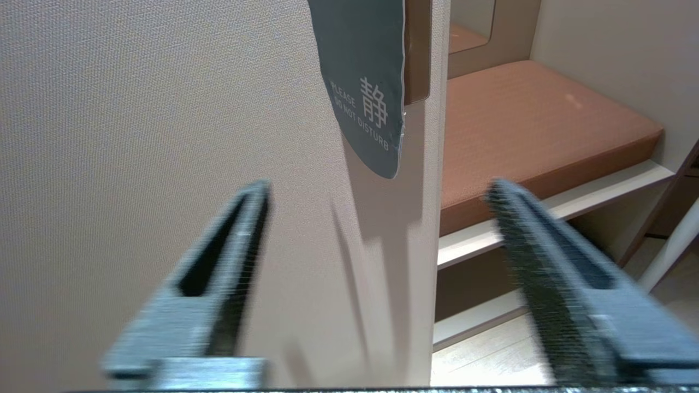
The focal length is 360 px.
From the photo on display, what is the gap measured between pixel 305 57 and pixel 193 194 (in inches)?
5.53

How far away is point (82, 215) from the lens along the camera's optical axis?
0.863ft

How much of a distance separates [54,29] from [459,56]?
97.3cm

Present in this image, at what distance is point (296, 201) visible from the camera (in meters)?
0.333

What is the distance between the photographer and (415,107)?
0.315 metres

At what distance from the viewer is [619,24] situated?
0.784m

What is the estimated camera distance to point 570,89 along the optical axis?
902 mm

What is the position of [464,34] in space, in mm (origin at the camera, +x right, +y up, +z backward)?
(333, 493, -1026)

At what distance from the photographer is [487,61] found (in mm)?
1028

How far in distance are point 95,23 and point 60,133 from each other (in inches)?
2.96

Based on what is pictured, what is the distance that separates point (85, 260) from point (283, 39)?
23.7 cm

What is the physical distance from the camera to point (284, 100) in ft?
0.884

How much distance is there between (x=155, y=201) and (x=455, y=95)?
32.78 inches

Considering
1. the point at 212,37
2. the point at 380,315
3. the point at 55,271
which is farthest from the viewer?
the point at 380,315

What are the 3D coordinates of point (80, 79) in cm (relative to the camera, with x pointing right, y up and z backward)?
(-16.3, 7.5, -21.2)

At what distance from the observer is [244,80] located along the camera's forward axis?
24.9 cm

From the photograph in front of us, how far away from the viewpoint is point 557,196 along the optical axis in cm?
77.2

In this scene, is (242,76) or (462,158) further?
(462,158)

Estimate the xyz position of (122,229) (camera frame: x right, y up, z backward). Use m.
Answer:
(-0.183, -0.021, -0.283)

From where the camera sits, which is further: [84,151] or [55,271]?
[55,271]

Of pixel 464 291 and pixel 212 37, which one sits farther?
pixel 464 291

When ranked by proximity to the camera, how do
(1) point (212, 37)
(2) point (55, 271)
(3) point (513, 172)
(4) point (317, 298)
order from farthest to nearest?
(3) point (513, 172) > (4) point (317, 298) > (2) point (55, 271) > (1) point (212, 37)
